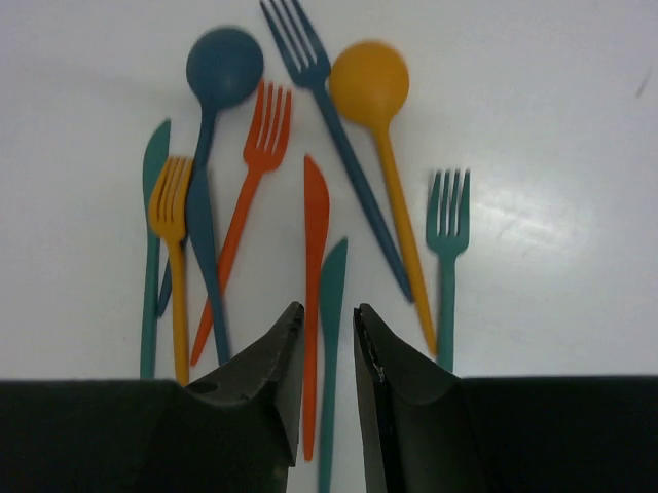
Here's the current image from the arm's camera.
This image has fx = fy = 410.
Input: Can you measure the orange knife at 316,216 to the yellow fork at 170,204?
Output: 3.2 inches
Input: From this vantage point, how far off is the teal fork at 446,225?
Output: 8.6 inches
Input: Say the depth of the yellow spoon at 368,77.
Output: 8.0 inches
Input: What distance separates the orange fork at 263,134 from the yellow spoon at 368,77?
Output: 2.5 inches
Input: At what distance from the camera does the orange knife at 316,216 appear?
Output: 8.9 inches
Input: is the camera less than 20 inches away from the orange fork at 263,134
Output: yes
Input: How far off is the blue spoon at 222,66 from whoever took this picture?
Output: 8.4 inches
